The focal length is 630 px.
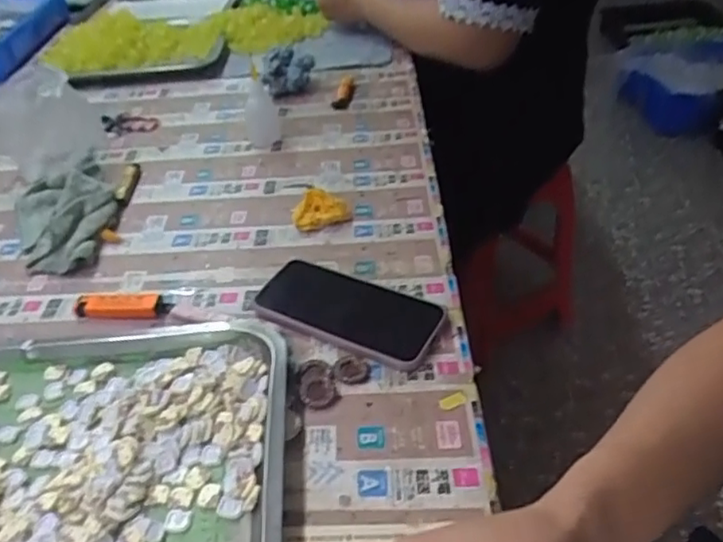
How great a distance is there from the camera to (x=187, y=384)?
1.588 feet

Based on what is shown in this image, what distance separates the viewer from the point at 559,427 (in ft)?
4.451

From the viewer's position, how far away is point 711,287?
5.436 ft

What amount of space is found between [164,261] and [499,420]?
0.920 metres

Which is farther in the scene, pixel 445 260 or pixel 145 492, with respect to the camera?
pixel 445 260

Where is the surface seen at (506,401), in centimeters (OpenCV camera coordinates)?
(30.5, 27.7, 135.5)

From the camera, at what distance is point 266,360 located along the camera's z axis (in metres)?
0.497

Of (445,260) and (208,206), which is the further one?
(208,206)

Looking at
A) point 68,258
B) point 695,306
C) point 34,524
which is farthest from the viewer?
point 695,306

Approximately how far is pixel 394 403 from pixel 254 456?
114 millimetres

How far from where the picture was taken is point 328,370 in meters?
0.497

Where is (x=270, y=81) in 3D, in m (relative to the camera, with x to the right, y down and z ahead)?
(-0.133, -0.277, 0.912)

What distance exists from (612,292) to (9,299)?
1468 mm

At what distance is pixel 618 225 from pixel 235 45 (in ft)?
4.032

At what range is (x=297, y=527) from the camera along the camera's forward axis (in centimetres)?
40.5

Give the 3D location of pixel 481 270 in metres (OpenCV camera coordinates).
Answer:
(0.251, -0.001, 1.341)

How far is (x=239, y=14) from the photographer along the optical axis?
1.093 meters

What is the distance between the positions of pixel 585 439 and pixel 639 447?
1.108 meters

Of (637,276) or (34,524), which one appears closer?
(34,524)

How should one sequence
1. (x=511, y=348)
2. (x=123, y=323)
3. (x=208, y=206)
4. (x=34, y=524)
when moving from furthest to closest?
1. (x=511, y=348)
2. (x=208, y=206)
3. (x=123, y=323)
4. (x=34, y=524)

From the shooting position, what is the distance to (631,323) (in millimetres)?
1557

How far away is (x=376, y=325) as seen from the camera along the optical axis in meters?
0.526

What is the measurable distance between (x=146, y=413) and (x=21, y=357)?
150 mm
